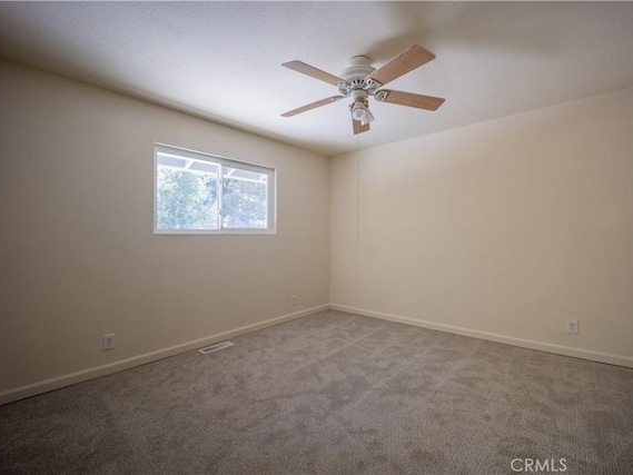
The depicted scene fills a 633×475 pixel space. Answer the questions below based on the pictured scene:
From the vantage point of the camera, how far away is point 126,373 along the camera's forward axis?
2644mm

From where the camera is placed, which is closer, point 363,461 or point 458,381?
point 363,461

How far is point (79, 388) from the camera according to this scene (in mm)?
2384

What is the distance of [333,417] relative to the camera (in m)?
1.94

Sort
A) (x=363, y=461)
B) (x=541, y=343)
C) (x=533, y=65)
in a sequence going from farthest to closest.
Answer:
(x=541, y=343) > (x=533, y=65) > (x=363, y=461)

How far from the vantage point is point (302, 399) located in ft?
7.10

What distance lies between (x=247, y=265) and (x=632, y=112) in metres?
3.92

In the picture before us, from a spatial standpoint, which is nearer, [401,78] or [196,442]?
[196,442]

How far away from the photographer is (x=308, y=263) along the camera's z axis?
14.7 ft

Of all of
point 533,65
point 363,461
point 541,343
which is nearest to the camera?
point 363,461

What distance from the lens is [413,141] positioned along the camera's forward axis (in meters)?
3.87

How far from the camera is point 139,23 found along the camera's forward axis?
1844mm

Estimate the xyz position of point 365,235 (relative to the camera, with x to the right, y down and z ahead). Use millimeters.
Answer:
(702, -31, 4374)

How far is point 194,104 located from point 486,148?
301 cm

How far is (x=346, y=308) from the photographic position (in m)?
4.58

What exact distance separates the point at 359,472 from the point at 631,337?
8.76 ft

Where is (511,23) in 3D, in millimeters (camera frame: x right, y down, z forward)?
(1137, -1244, 1763)

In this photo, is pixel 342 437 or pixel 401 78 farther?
pixel 401 78

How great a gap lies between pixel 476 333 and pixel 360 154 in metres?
2.74

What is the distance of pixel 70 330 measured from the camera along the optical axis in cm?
247

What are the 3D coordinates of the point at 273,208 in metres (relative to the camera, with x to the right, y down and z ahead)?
(-0.56, -0.38, 4.06)

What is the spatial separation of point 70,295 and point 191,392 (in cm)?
121

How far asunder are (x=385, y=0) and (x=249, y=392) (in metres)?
2.61
